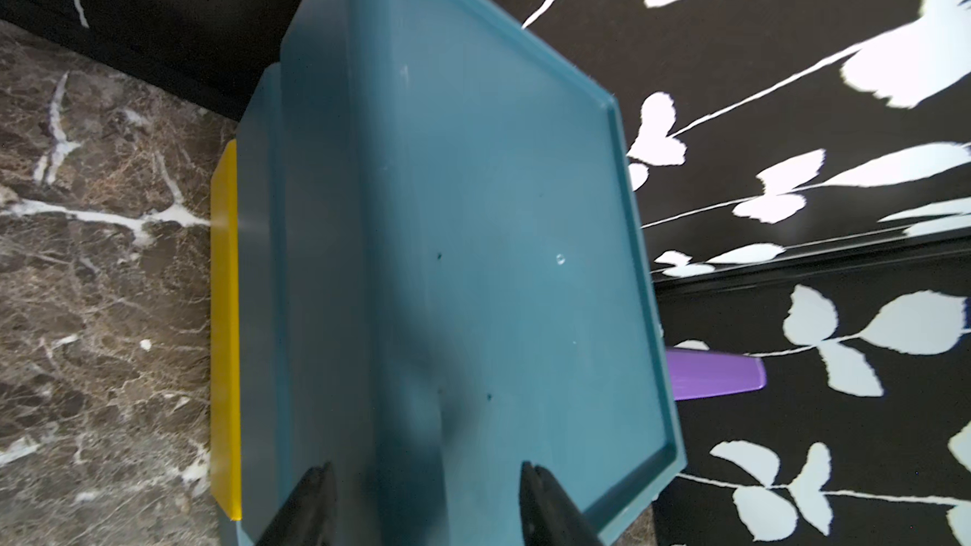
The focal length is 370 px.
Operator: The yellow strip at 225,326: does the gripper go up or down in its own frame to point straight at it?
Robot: down
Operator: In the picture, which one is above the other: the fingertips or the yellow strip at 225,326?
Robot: the yellow strip at 225,326
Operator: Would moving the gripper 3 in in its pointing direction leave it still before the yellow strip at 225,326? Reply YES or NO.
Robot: YES
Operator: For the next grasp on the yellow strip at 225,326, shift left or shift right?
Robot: left
